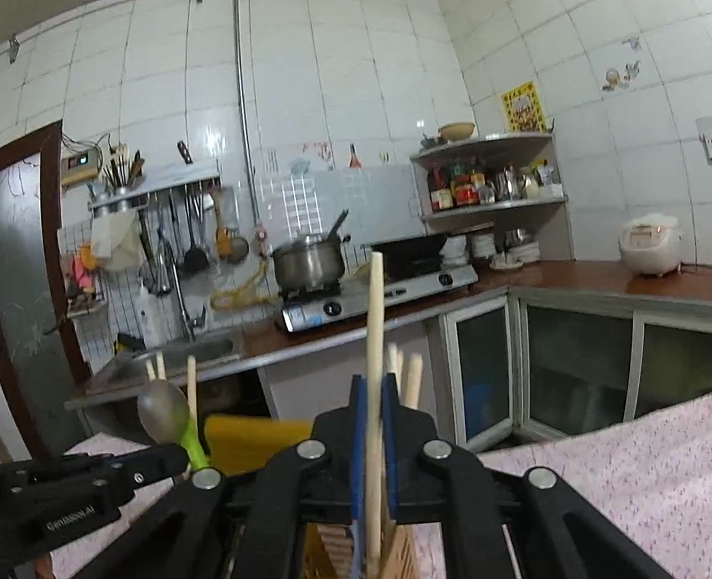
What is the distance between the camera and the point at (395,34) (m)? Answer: Roughly 1.593 meters
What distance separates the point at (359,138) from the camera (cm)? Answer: Roughly 155.7 centimeters
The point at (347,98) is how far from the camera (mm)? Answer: Roughly 1519 millimeters
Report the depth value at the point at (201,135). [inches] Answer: Roughly 50.5 inches
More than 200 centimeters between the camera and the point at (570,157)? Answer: No
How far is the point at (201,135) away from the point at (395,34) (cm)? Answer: Roughly 126.8 centimeters
